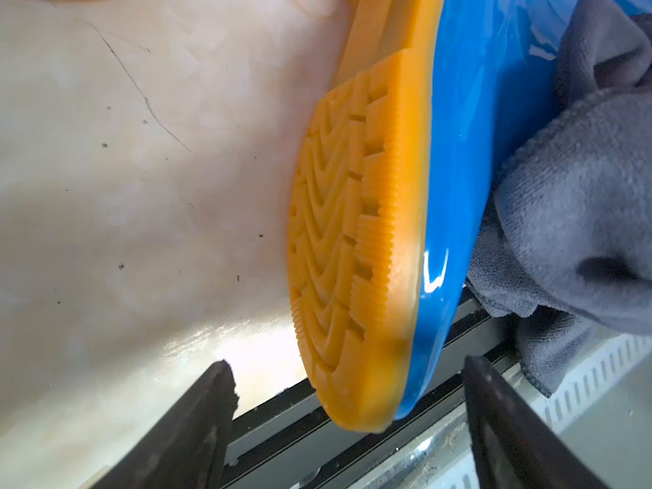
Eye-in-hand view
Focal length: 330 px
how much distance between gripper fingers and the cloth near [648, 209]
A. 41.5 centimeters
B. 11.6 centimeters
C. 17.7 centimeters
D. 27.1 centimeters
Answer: B
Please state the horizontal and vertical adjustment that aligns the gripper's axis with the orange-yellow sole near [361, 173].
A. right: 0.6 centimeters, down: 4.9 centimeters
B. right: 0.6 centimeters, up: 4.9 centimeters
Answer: B
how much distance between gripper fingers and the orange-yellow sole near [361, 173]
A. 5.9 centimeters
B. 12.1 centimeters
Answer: A
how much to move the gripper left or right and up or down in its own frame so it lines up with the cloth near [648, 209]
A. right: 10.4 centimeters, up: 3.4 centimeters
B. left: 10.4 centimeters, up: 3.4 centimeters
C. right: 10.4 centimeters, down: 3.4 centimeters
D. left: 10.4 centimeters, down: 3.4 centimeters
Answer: A
